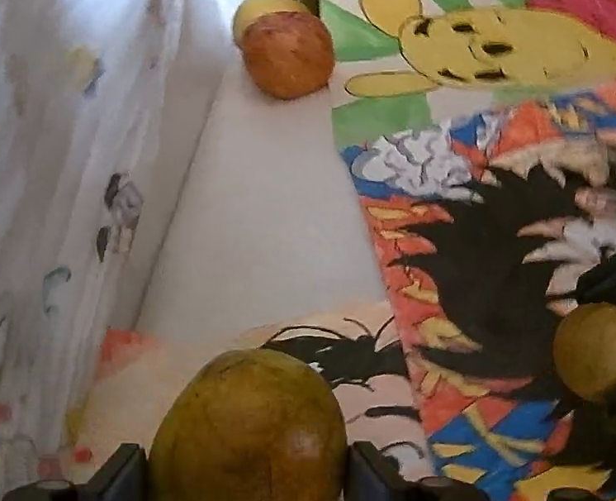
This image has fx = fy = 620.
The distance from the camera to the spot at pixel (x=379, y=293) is 25.1 centimeters.
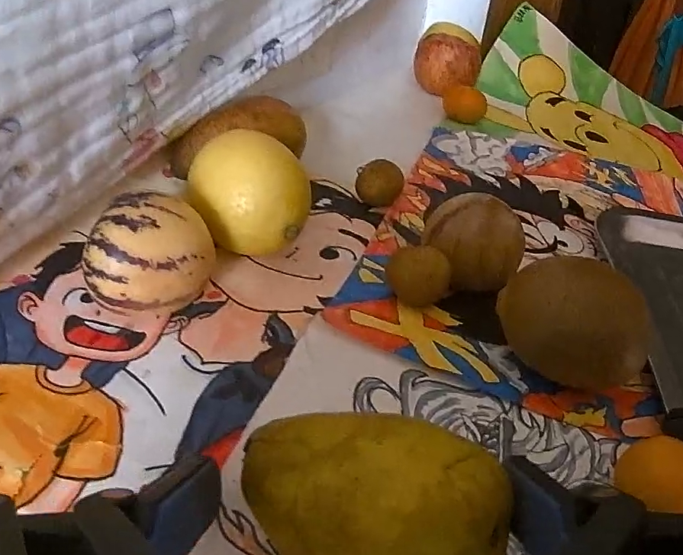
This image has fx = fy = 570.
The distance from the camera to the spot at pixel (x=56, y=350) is 20.1 centimeters.
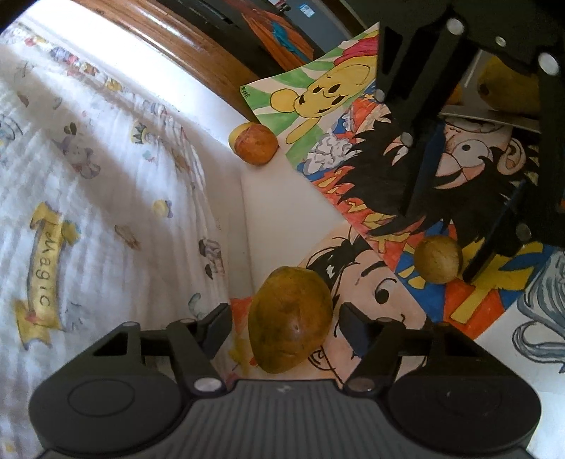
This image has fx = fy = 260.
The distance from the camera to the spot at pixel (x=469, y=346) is 7.0 centimeters.
